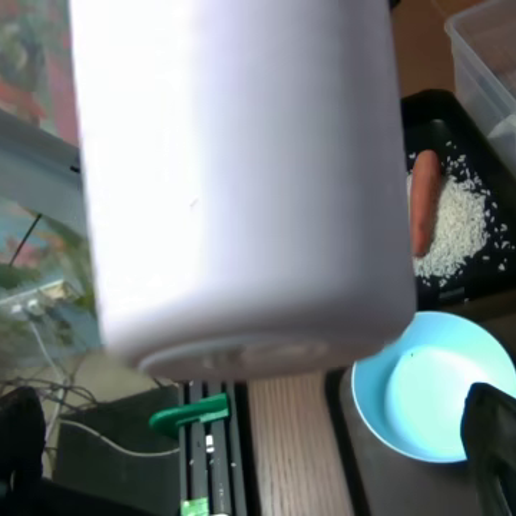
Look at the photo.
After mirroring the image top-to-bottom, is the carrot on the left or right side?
right
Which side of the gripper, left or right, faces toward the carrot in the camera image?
right
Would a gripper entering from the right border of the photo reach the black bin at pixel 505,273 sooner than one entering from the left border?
yes
